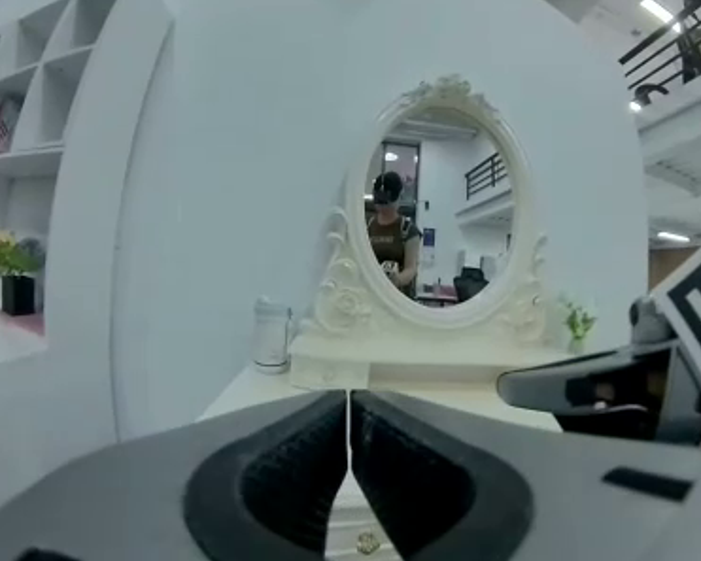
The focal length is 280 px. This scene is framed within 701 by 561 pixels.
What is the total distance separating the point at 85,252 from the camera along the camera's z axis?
62.3 centimetres

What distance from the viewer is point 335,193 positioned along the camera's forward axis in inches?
29.51

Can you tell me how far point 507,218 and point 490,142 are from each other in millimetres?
239

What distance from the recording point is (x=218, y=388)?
78.0 centimetres

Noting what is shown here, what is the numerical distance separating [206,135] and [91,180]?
1.197 ft

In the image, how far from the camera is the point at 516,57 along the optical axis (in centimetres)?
73.6

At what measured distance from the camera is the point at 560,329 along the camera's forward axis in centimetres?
72.5

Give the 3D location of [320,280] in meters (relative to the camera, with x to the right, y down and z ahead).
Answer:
(-0.082, 0.001, 0.764)

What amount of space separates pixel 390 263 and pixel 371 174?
0.251 meters

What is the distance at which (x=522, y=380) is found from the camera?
18.9 centimetres

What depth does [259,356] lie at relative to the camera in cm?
67.7

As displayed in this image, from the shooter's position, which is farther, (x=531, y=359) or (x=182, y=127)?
(x=182, y=127)

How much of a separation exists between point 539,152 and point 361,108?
0.582m

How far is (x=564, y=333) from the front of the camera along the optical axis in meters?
0.717

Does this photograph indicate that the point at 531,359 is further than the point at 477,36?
No

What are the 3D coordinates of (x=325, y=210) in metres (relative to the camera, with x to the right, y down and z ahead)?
(-0.067, -0.190, 0.753)

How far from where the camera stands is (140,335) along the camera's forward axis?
0.767 metres

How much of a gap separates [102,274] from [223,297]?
407 millimetres

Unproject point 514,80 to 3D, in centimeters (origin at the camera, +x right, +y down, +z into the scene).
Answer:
(56.4, -66.0, 73.8)

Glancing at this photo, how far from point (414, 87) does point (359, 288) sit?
0.591 metres
